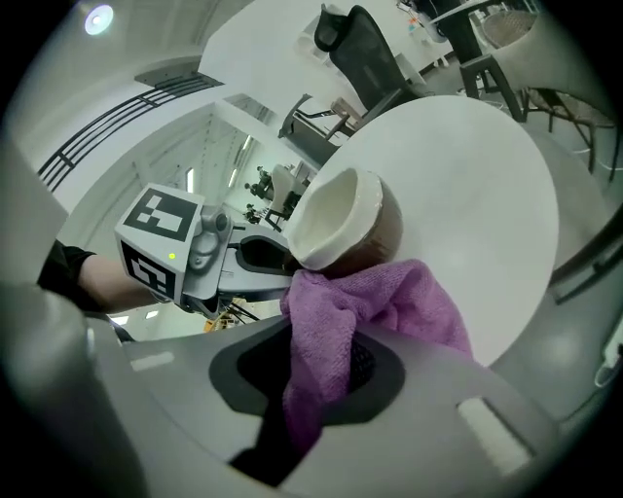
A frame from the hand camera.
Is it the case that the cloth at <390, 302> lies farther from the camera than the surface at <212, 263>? no
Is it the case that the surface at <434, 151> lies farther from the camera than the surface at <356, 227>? yes
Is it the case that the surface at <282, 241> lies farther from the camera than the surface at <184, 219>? yes
